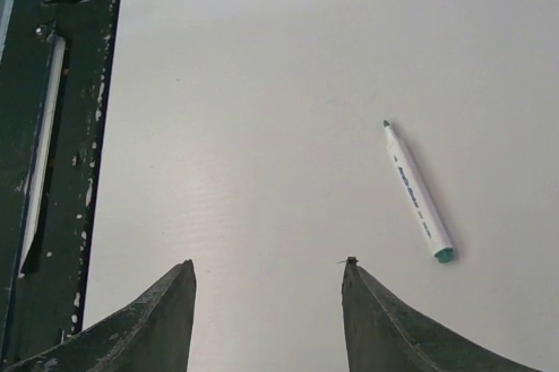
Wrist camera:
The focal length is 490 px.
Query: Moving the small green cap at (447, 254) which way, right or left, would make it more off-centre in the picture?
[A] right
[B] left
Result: [A]
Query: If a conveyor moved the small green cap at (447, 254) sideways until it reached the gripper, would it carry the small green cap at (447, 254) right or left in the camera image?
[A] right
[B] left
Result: [B]
